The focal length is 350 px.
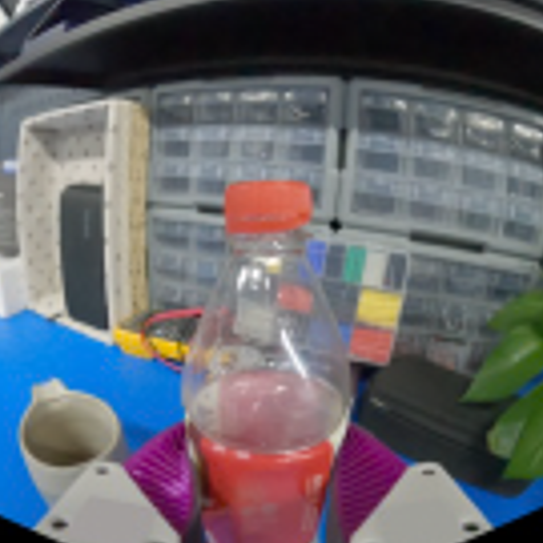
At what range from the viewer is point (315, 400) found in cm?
9.3

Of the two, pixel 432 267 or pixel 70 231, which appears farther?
pixel 70 231

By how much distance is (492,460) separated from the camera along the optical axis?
0.22 meters

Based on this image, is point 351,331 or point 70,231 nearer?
point 351,331

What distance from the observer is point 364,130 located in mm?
377

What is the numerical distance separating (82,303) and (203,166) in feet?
0.90

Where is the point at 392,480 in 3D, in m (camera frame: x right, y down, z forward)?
(0.036, 0.062, 0.086)

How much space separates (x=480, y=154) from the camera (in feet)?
1.11

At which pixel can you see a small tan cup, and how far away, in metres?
(70, 436), 0.205 metres

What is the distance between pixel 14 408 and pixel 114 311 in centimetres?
19.9

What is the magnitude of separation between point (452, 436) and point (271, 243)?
0.26 m

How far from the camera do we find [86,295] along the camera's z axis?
470 millimetres

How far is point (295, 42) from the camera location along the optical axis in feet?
1.31

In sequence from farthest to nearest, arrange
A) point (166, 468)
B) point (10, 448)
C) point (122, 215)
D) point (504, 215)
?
1. point (122, 215)
2. point (504, 215)
3. point (10, 448)
4. point (166, 468)

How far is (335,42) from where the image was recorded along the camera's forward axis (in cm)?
38.1

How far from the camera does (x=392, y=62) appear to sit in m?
0.43

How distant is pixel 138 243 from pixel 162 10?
321 mm

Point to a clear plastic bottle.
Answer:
(267, 392)

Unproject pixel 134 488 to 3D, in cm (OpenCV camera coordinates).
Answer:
(-3.8, 6.1, 7.9)
